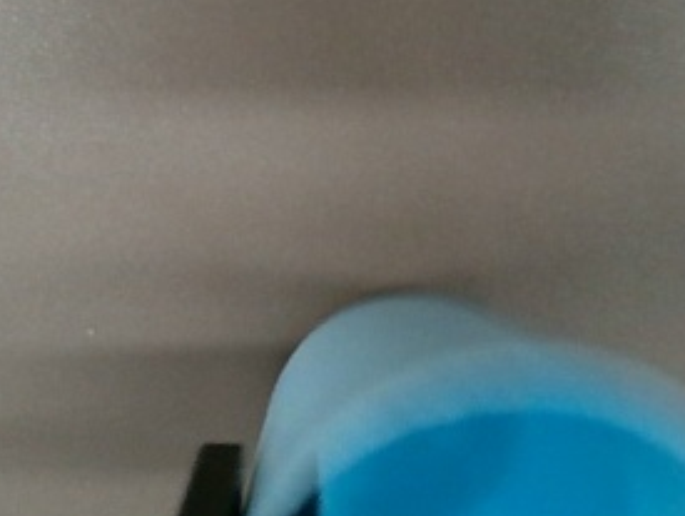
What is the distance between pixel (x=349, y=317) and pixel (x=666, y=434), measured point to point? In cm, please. 6.4 centimetres
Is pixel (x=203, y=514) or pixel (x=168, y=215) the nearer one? pixel (x=203, y=514)
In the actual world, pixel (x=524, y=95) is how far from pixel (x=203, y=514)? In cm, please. 10.7 centimetres
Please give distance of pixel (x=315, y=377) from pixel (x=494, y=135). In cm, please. 6.3 centimetres
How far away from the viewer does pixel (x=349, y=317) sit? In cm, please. 20.0 centimetres
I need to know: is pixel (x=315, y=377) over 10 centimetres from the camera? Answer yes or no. yes
